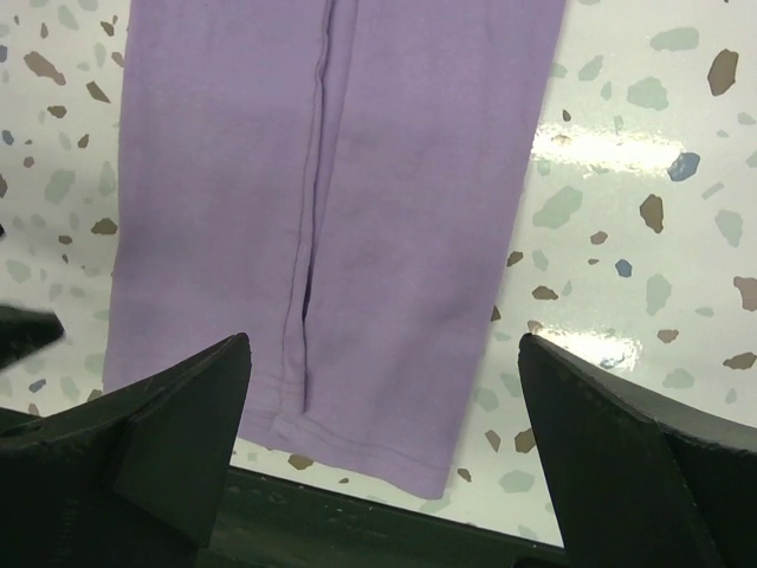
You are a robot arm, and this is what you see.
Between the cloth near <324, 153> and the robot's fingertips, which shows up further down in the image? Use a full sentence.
In the image, the robot's fingertips appear further down.
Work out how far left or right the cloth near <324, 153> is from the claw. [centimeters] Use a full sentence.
The left/right displacement of the cloth near <324, 153> relative to the tool tip is 3.4 cm left.
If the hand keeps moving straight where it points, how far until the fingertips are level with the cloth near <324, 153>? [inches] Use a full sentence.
The cloth near <324, 153> lies ahead of the gripper tips, along the gripper axis, by 5.7 in.
